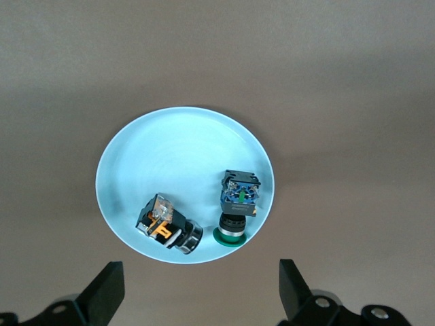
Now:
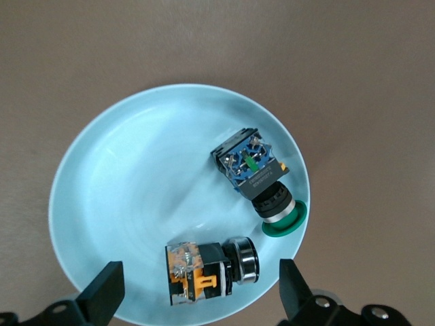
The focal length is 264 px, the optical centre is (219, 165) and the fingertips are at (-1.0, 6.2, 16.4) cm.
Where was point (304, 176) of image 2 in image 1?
[259, 225]
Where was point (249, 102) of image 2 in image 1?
[268, 165]
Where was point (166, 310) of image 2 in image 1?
[130, 228]
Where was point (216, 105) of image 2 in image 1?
[251, 150]
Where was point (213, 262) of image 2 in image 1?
[177, 225]
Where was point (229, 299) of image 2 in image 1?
[165, 250]
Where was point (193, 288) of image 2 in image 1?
[154, 229]
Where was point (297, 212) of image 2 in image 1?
[239, 239]
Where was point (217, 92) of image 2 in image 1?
[258, 147]
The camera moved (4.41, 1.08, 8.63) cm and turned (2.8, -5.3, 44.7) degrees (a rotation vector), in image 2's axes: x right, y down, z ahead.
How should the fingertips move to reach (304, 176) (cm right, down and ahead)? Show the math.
Match in image 1: (259, 225)
Lens distortion: small
With the camera's turn undone = (259, 225) rotated by (-2.8, 5.3, -44.7) degrees = (319, 183)
Shift in x = 319 - 304 = 15 px
Pixels from centre = 319 - 219 = 100 px
Depth = (focal length × move right - pixels from centre × move ahead) / shift = (264 × 4.41 - 100 × 8.63) / 15 = (1164.24 - 863) / 15 = 301.24 / 15 = 20.1 cm
Right of the camera = (x - centre x) × depth / focal length = (304 - 219) × 20.1 / 264 = 6.5 cm
Down from the camera = (y - centre y) × depth / focal length = (176 - 165) × 20.1 / 264 = 0.8 cm
From the fingertips = (right, down, depth) - fingertips = (6.5, 0.8, 20.1) - (-1.0, 6.2, 16.4) = (7.5, -5.4, 3.7) cm
Is that point where the fingertips would close? no
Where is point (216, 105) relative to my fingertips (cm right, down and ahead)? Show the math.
Match in image 1: (251, 150)
Lens distortion: small
With the camera's turn undone = (251, 150) rotated by (-2.8, 5.3, -44.7) degrees = (258, 134)
Shift in x = 258 - 216 = 42 px
Pixels from centre = 258 - 219 = 39 px
Depth = (focal length × move right - pixels from centre × move ahead) / shift = (264 × 4.41 - 39 × 8.63) / 42 = (1164.24 - 336.57) / 42 = 827.67 / 42 = 19.7 cm
Right of the camera = (x - centre x) × depth / focal length = (216 - 219) × 19.7 / 264 = -0.2 cm
Down from the camera = (y - centre y) × depth / focal length = (105 - 165) × 19.7 / 264 = -4.5 cm
From the fingertips = (right, down, depth) - fingertips = (-0.2, -4.5, 19.7) - (-1.0, 6.2, 16.4) = (0.8, -10.7, 3.3) cm
Is that point where the fingertips would close? no
